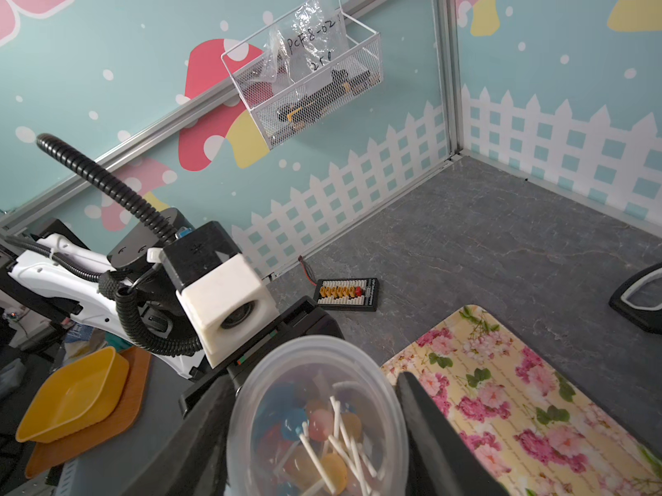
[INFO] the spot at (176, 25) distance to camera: 47 centimeters
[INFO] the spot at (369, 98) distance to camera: 68 centimeters
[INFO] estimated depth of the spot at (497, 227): 61 centimeters
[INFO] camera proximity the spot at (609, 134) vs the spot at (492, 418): the spot at (492, 418)
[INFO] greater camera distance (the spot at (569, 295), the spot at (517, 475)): the spot at (569, 295)
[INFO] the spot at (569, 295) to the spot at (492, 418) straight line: 23 centimeters
